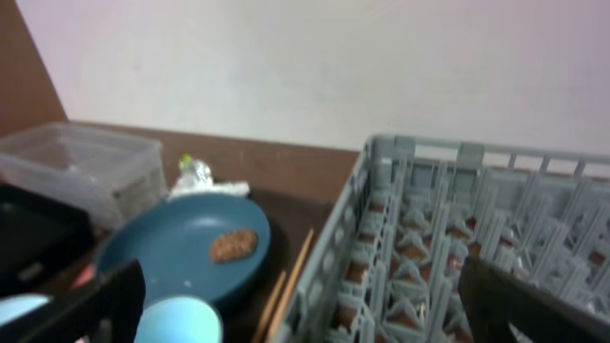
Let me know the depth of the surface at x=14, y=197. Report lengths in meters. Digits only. 0.531
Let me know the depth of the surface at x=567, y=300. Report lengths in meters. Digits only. 0.272
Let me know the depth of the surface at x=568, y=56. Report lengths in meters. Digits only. 0.466
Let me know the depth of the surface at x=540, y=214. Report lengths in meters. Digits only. 0.397
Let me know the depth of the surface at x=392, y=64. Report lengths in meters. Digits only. 0.557
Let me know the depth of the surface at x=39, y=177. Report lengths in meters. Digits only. 0.471
